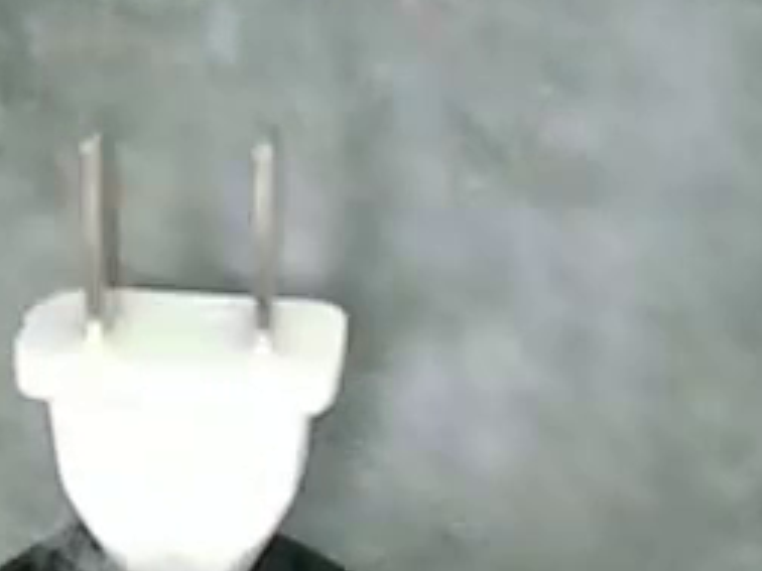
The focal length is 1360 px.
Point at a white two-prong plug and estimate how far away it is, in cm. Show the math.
Position in the image: (182, 397)
Endpoints: (16, 362), (302, 459)
Apparent size = √((302 - 16)² + (459 - 362)²) = 302 px
Physical size ≈ 2.3 cm
Depth = focal length · physical size / apparent size = 1360 · 2.3 / 302 = 10.4 cm
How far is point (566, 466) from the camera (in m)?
0.125
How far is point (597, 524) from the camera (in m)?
0.128
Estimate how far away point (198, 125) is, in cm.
11.3
